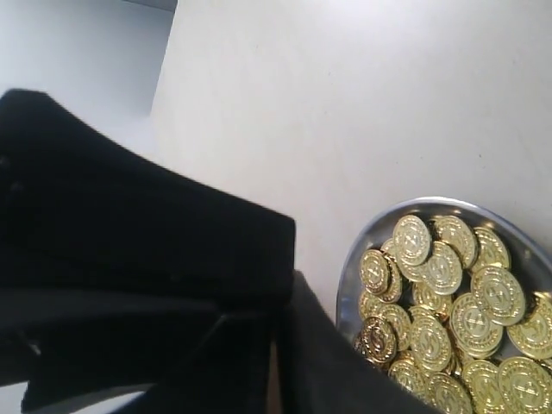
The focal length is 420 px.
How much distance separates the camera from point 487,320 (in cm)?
25.2

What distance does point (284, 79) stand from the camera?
48.5 cm

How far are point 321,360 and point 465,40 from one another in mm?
266

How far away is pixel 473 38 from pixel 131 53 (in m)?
1.13

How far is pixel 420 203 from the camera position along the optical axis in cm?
28.8

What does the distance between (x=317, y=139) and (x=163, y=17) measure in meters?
1.19

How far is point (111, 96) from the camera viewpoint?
108.4 centimetres

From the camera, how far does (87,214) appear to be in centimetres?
7.4

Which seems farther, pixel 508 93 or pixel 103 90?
pixel 103 90

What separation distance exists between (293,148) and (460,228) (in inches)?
8.94

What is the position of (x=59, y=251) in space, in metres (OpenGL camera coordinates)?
(-0.036, -0.011, -0.071)

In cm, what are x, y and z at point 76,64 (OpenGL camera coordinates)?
(-50.8, 31.7, -109.8)

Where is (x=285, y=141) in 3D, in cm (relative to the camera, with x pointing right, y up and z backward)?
(1.3, 5.3, -47.7)

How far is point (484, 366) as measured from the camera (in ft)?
0.83

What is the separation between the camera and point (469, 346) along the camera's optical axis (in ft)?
0.85

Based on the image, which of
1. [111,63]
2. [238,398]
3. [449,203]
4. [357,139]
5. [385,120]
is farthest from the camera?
[111,63]

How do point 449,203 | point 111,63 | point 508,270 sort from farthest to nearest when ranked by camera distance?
1. point 111,63
2. point 449,203
3. point 508,270

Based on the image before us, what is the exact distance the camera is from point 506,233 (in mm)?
241

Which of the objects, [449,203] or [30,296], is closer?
[30,296]

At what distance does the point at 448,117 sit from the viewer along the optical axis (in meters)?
0.29

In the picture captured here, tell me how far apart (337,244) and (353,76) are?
0.15 m

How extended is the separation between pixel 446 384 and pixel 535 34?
216 mm

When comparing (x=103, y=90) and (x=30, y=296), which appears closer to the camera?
(x=30, y=296)
